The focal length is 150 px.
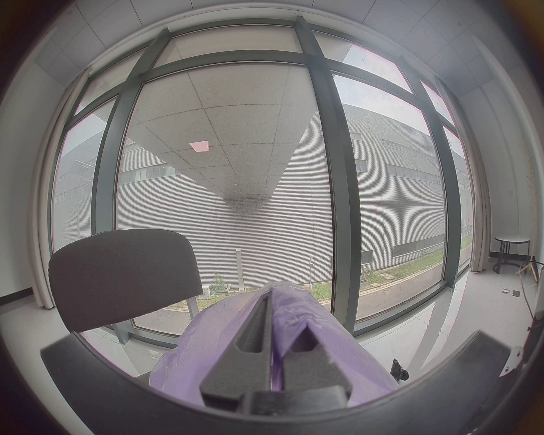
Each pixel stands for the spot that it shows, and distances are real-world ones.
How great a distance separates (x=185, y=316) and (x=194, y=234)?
52.5 cm

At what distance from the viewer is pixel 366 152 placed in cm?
83.5

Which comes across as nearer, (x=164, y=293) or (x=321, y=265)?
(x=164, y=293)

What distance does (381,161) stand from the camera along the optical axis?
84.5 centimetres

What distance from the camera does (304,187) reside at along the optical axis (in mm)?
797

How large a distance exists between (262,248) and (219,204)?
32.9 cm

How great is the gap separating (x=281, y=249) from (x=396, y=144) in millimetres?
1183

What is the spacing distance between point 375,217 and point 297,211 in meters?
0.528

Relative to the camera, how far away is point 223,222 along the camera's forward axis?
761 mm

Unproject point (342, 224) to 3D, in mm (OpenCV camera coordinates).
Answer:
(360, 35, 726)

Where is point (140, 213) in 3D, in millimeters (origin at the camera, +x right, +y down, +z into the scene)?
(-824, -24, 716)

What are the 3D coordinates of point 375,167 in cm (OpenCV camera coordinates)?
(69.4, -34.0, 83.9)

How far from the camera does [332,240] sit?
80.7cm

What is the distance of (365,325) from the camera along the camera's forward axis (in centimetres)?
74.8

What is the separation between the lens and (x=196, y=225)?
0.748 m

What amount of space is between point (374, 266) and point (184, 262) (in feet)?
3.413

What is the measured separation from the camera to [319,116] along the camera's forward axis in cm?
81.3

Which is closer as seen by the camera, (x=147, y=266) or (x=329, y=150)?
(x=147, y=266)

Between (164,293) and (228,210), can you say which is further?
(228,210)

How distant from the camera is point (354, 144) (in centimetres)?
82.7

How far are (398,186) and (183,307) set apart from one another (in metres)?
1.642
